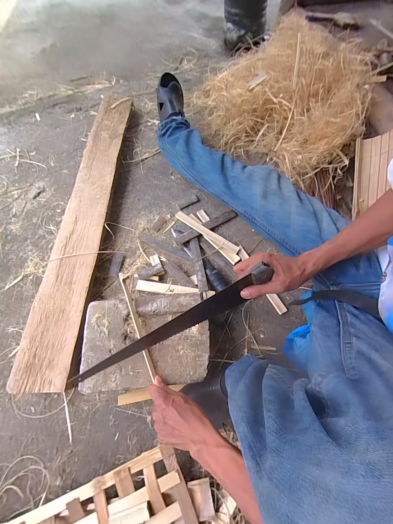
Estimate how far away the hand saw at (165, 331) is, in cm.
38.8
